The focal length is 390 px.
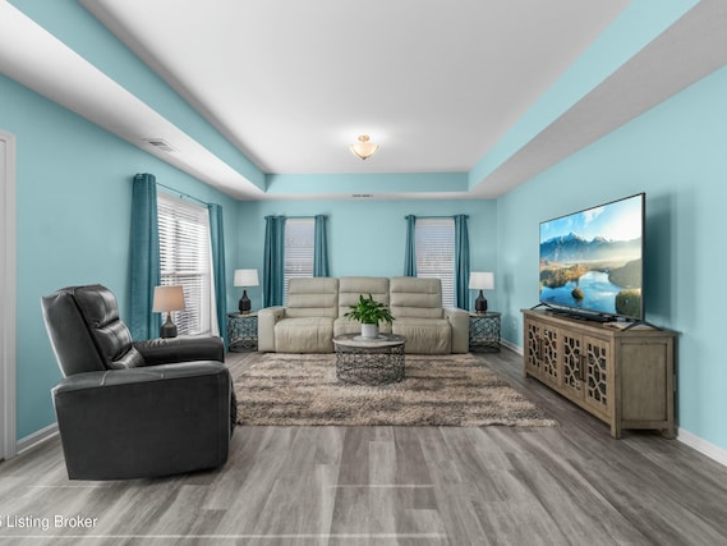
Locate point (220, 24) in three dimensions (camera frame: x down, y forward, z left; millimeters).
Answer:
(-1483, 2341, 856)

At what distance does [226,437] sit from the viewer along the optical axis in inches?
86.6

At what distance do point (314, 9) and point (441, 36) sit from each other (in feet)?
2.66

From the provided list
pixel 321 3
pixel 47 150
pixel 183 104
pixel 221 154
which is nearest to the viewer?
pixel 321 3

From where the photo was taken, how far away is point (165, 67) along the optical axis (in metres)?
2.83

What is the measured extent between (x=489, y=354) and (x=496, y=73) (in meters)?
3.64

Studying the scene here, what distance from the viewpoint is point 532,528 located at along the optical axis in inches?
68.7

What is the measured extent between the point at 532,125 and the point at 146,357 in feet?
12.0

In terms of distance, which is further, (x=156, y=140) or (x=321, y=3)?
(x=156, y=140)

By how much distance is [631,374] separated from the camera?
2.66 metres

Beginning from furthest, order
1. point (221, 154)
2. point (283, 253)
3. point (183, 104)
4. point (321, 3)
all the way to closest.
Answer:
point (283, 253)
point (221, 154)
point (183, 104)
point (321, 3)

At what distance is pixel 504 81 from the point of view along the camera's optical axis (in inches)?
120

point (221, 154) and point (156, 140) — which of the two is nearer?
point (156, 140)

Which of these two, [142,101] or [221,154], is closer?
[142,101]

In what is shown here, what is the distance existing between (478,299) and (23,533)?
5311mm

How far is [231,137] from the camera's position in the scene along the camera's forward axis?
436 centimetres

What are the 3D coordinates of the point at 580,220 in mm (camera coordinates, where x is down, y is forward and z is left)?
(-459, 3424, -1904)

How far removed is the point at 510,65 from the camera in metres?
2.82

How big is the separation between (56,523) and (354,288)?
14.8ft

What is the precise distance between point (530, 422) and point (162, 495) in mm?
2461

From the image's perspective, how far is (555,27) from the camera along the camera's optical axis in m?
2.37

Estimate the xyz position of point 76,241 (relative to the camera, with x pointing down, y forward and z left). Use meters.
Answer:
(-0.24, 2.98, 2.19)

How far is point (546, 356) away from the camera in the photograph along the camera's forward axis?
12.2 feet
